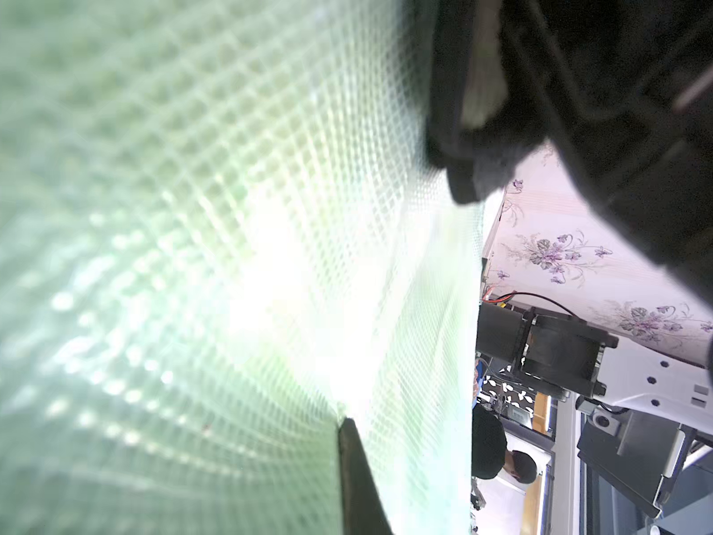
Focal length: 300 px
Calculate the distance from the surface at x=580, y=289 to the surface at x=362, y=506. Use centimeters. 78.6 centimetres
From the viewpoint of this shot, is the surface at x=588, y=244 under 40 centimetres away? no
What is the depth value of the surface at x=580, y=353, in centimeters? 38.2 centimetres
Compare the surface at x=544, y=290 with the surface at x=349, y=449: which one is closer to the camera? the surface at x=349, y=449
